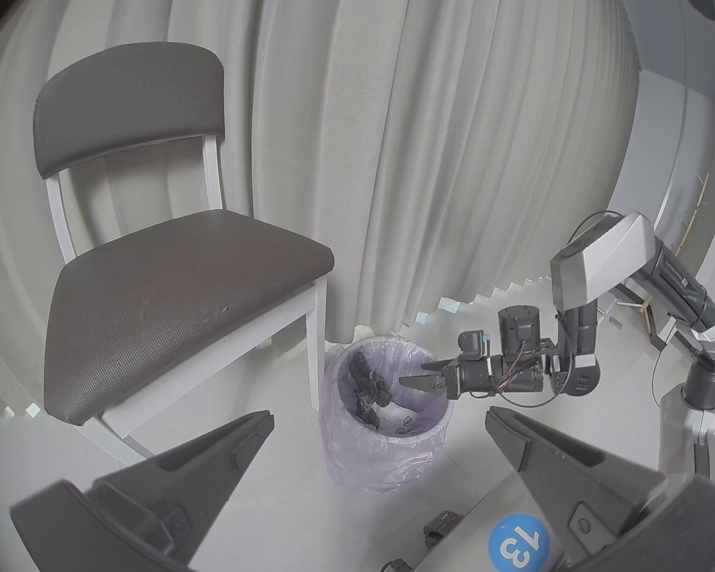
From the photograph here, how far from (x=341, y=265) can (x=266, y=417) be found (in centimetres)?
51.8

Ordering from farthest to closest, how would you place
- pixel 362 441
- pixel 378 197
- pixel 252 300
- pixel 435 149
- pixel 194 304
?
pixel 378 197
pixel 435 149
pixel 362 441
pixel 252 300
pixel 194 304

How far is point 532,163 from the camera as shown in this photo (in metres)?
0.696

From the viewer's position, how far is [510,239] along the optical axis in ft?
2.901

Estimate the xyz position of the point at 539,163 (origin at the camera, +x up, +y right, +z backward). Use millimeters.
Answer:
(513, 723, -706)

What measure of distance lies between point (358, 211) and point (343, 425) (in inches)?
17.03

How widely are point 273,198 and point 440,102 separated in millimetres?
427

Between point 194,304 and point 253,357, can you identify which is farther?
point 253,357

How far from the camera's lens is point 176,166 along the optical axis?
42.6cm

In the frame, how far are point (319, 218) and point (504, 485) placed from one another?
65.8 cm

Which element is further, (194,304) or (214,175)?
(214,175)

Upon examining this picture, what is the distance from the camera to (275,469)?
0.412 meters

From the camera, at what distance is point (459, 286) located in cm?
98.1

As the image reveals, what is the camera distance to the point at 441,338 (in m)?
0.857

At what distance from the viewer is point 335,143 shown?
456 millimetres

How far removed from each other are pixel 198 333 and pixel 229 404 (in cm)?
48.7

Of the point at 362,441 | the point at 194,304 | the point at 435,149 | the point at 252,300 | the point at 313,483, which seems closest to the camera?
the point at 194,304

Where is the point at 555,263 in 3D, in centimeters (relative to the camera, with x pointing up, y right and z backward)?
(3.3, 24.8, -23.0)

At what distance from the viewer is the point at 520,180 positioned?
27.76 inches

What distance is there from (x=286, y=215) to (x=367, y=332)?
0.513 metres

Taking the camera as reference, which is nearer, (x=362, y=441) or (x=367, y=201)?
(x=362, y=441)

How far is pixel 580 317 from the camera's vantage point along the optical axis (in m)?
0.202

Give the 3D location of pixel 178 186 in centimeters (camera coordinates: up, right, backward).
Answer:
(24.5, -43.2, -45.5)
